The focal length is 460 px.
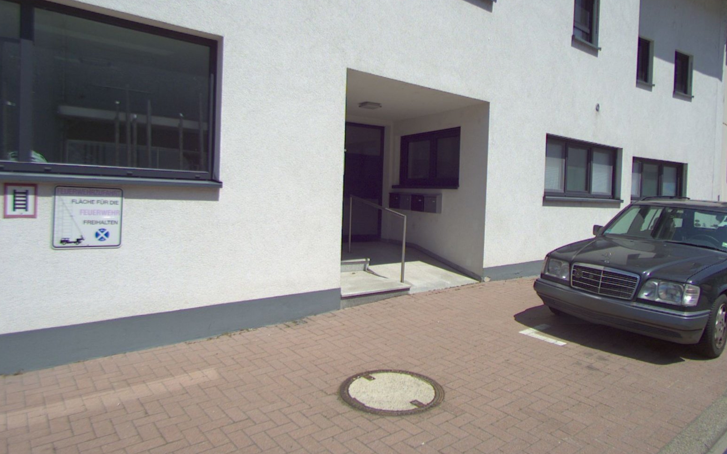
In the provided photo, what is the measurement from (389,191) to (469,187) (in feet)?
7.70

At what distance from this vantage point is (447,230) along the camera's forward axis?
7.86 metres

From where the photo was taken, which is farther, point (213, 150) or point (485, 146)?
point (485, 146)

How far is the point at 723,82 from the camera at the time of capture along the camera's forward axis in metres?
13.0

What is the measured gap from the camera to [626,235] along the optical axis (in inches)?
214

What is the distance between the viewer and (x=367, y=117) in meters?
8.97

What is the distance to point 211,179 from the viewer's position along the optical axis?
4648 millimetres

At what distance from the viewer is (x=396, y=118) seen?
29.6ft

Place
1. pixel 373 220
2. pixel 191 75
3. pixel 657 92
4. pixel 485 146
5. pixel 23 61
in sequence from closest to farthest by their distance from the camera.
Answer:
1. pixel 23 61
2. pixel 191 75
3. pixel 485 146
4. pixel 373 220
5. pixel 657 92

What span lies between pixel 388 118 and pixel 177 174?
211 inches

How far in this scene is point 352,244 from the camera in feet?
28.7

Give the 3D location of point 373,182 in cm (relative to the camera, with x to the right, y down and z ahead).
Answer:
(22, -86, 933)

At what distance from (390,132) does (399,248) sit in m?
2.38

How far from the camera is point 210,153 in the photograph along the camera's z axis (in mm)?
4677

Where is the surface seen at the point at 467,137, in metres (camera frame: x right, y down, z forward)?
(1.68, -1.39, 7.36)

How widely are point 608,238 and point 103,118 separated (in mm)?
8282

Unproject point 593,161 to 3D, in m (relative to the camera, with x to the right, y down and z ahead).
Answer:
(4.67, -1.27, 9.15)

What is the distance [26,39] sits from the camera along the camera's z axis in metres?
3.75

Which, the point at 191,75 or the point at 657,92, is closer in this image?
the point at 191,75

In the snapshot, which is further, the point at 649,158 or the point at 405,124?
the point at 649,158

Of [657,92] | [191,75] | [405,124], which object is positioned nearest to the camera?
[191,75]

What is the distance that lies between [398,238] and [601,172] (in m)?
4.48

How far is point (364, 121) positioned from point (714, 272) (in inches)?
249
